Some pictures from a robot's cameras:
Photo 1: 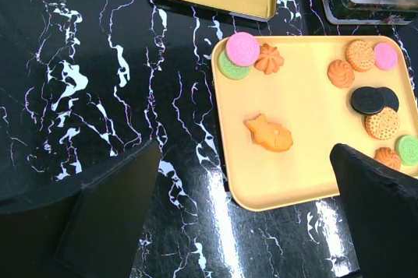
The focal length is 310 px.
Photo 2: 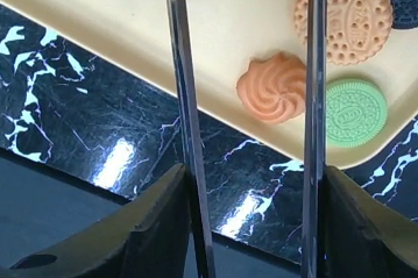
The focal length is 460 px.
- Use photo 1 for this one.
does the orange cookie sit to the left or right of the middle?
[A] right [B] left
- [A]
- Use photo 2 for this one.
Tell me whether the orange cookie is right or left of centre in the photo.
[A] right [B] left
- [A]
